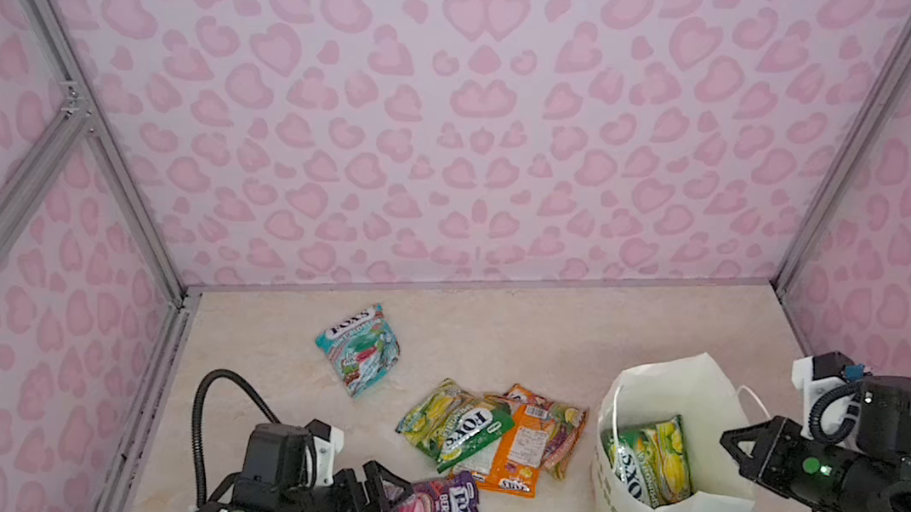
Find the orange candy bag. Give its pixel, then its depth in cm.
(541, 435), 96.4 cm
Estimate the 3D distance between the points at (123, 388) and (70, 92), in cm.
47.4
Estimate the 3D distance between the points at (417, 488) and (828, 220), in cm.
85.7
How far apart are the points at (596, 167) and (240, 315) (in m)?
0.693
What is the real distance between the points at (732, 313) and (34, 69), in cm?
120.2
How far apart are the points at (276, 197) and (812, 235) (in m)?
0.968
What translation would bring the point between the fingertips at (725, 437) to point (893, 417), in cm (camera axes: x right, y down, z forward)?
4.8, -4.6, -19.5
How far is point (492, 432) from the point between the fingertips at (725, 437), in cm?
35.7
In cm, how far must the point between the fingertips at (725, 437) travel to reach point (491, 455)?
35.8
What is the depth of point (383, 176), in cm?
108.3
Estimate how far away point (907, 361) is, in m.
0.967
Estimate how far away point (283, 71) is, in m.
0.942
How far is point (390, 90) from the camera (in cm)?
97.3
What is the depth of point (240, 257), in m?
1.203
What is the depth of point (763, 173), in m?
1.092
